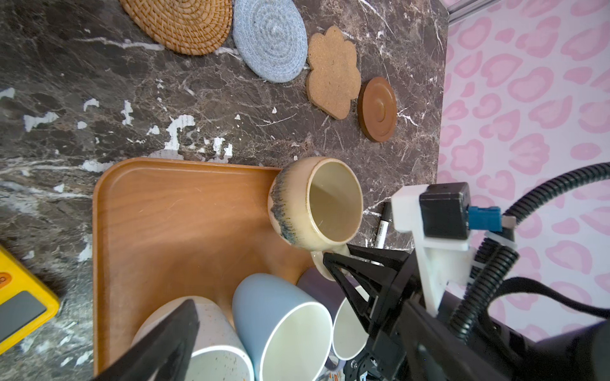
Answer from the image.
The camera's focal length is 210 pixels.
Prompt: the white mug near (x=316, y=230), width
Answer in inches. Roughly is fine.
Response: roughly 4 inches

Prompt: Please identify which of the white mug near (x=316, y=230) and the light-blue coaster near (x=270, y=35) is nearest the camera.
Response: the white mug

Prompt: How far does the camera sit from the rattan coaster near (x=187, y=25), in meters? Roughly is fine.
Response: roughly 0.22 meters

